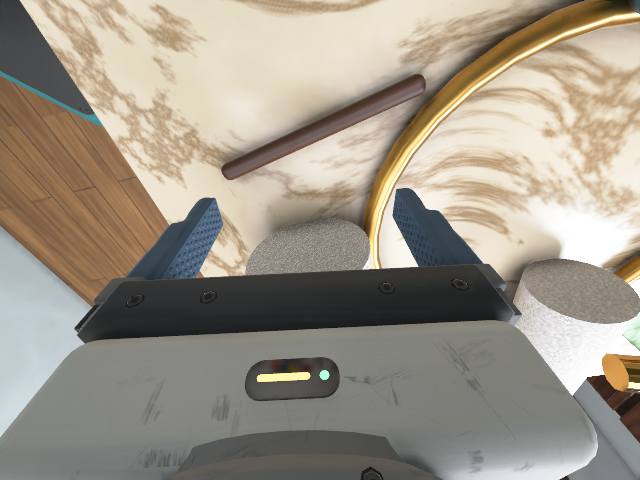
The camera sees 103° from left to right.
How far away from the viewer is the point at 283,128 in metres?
0.287

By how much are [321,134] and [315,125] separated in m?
0.011

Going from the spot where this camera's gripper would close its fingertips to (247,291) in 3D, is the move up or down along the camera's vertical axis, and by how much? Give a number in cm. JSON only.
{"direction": "down", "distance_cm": 3.6}

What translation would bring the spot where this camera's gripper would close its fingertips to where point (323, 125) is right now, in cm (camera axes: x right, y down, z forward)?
(1.2, -10.0, 10.6)

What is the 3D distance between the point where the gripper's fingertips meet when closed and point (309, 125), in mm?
150

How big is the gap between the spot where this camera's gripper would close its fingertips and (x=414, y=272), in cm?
9.8

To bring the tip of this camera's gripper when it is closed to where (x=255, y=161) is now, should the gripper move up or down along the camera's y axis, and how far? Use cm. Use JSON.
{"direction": "up", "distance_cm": 6.8}

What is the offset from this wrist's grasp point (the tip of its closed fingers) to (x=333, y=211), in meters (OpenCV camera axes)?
(0.027, -0.018, 0.189)

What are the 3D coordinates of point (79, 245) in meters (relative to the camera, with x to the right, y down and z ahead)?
(-1.354, 0.031, 1.433)

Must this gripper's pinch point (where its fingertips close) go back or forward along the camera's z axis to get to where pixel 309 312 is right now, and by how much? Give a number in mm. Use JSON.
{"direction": "back", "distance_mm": 96}

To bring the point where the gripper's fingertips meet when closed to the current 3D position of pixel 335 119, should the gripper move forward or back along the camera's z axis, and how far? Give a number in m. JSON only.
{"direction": "forward", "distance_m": 0.103}

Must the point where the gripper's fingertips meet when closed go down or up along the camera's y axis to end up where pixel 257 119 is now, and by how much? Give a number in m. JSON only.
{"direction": "up", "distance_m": 0.112}

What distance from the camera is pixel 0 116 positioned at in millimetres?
1049

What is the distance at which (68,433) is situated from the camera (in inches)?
1.80

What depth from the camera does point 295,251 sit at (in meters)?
0.308

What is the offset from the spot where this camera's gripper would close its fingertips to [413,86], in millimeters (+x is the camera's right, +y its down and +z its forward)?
(100, -130, 88)

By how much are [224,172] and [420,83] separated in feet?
0.744

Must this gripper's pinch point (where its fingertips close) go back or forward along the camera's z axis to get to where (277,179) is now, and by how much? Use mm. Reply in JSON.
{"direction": "forward", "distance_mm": 160}

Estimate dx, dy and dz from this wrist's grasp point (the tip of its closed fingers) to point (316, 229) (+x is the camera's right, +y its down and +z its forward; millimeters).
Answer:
(4, 7, 175)
